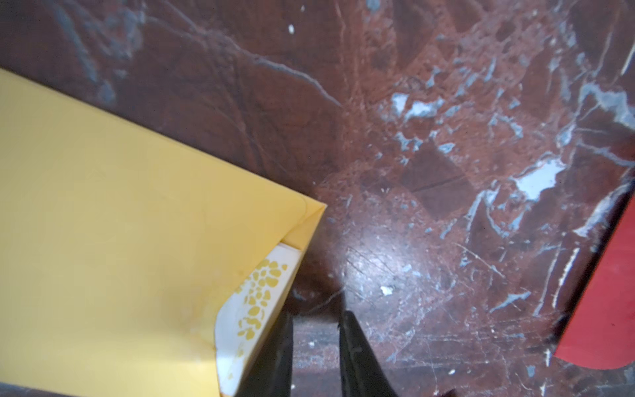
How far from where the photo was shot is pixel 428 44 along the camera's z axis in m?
0.076

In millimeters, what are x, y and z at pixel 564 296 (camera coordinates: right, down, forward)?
(127, 47, 114)

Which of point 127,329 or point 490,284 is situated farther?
point 490,284

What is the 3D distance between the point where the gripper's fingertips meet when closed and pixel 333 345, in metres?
0.019

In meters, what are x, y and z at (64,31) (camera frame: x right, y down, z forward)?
(-0.072, -0.045, 0.063)

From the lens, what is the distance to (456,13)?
2.92 inches

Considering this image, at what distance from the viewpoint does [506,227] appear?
99mm

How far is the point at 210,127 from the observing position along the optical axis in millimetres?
74

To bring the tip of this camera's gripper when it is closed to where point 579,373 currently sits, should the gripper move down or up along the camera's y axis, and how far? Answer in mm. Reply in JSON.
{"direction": "down", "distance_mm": 47}

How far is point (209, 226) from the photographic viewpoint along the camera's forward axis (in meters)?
0.079

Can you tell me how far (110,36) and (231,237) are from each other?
67 millimetres

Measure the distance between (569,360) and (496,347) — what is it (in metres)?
0.037

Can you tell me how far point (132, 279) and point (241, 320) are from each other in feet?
0.138

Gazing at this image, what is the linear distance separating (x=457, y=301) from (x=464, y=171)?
59 mm

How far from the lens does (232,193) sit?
0.078 meters

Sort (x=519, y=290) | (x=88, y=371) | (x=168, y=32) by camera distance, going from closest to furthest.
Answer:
(x=168, y=32) < (x=88, y=371) < (x=519, y=290)

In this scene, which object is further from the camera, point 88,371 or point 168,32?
point 88,371

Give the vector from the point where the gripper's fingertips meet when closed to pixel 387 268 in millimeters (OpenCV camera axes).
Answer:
(31, -22, 1)

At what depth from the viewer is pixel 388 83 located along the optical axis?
7.7cm

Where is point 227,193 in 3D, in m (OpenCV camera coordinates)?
(-0.031, -0.001, 0.078)

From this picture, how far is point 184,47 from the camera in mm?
68

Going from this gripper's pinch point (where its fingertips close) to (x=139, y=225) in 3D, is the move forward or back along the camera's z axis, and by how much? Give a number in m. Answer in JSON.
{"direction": "back", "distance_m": 0.019}

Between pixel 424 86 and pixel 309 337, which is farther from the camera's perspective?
pixel 309 337

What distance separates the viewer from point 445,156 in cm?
8.7

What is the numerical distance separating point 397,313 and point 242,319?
69 mm

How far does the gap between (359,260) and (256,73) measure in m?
0.076

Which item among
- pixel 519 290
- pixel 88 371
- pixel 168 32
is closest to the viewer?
pixel 168 32
